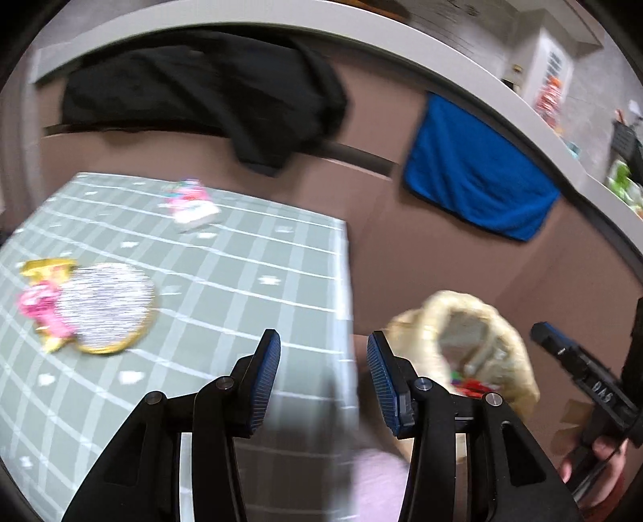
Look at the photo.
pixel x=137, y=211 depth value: 0.28m
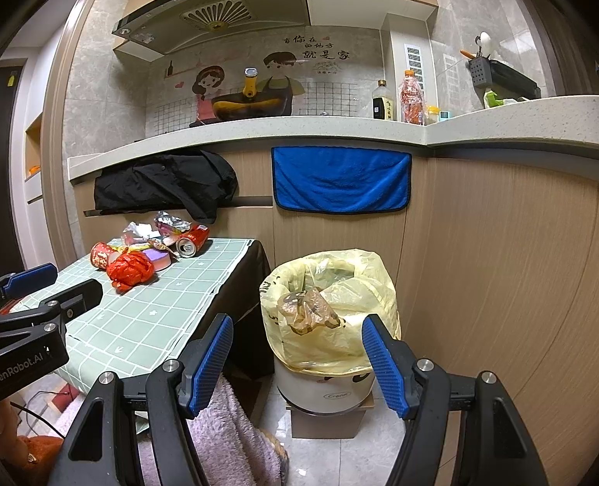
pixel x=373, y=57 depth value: 0.90m
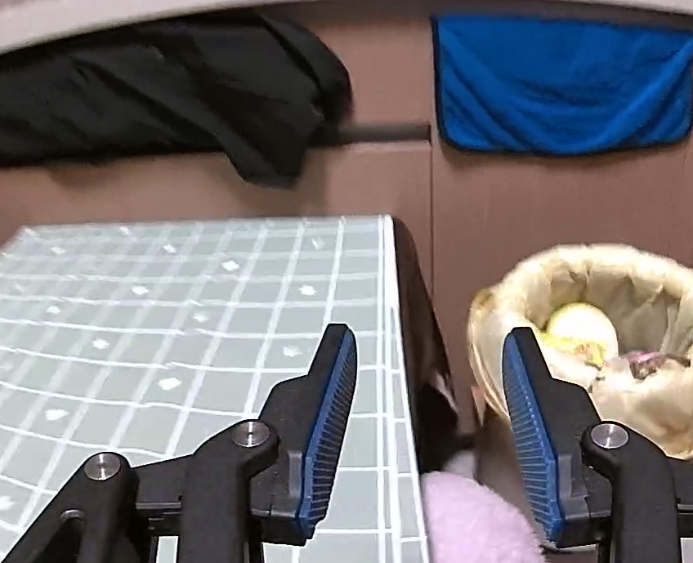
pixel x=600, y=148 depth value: 0.56m
